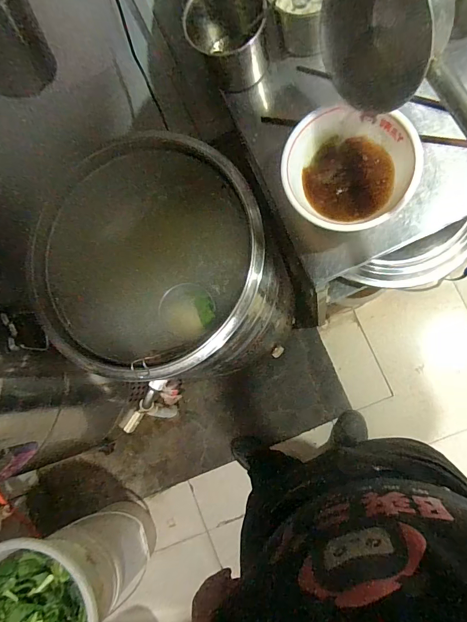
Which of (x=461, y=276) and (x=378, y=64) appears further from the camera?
(x=461, y=276)

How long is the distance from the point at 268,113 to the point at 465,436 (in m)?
1.173

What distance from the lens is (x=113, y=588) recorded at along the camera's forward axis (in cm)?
107.7

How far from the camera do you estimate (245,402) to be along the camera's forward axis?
138.8 centimetres

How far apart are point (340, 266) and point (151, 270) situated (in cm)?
46.2

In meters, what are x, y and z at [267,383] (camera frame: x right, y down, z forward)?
(0.130, 0.279, 1.391)

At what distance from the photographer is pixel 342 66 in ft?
1.770

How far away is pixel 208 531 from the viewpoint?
1.371 meters

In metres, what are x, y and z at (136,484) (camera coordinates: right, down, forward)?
(-0.369, 0.675, 1.431)

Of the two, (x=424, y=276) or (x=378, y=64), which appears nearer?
(x=378, y=64)

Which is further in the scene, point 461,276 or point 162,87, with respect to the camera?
point 461,276

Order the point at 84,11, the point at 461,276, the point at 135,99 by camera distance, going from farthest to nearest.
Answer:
1. the point at 461,276
2. the point at 135,99
3. the point at 84,11

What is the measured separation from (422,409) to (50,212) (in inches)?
49.17

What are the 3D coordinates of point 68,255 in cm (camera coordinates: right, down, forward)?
(-35.3, -11.2, 85.7)

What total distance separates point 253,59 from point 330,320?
0.891 meters

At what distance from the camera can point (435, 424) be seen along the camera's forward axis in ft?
4.030

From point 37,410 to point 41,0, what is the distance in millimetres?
778

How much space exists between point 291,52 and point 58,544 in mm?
1283

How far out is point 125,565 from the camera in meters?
1.174

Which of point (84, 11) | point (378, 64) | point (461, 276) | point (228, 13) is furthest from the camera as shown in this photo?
point (461, 276)

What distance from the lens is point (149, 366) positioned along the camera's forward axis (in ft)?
2.186

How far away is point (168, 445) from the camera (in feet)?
4.722

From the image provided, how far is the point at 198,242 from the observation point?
0.925 m
